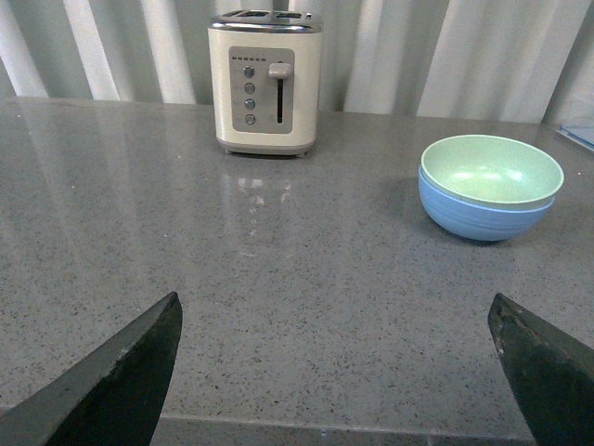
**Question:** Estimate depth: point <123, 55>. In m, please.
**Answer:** I'd say 0.762 m.

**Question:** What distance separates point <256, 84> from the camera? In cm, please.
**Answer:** Around 48.5 cm.

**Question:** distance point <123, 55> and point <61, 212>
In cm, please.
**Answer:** It's about 49.6 cm.

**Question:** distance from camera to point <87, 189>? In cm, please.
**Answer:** I'd say 46.4 cm.

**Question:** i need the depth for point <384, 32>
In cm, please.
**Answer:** Somewhere near 70.4 cm.

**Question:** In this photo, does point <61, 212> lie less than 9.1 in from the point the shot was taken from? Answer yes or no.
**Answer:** no

